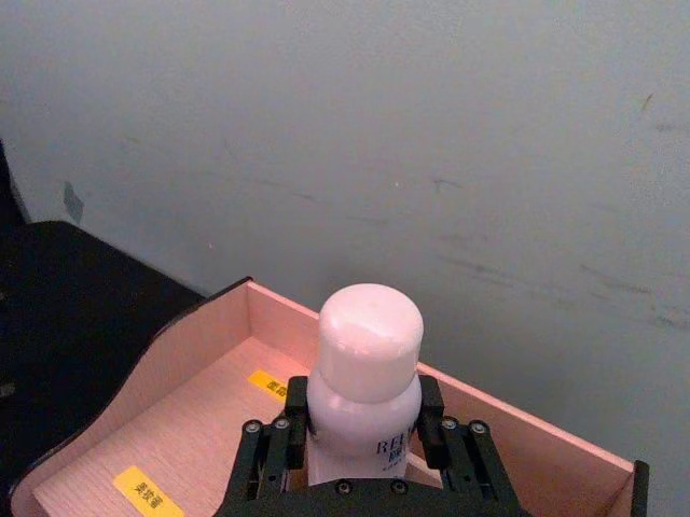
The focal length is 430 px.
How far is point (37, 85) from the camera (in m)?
0.592
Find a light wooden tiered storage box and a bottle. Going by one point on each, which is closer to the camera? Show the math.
Light wooden tiered storage box: at (176, 417), depth ~ 28.6 cm
Bottle: at (362, 387), depth ~ 13.4 cm
Comparison: 13.4 < 28.6
Closer: bottle
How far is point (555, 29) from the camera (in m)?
0.231
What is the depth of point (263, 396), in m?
0.305
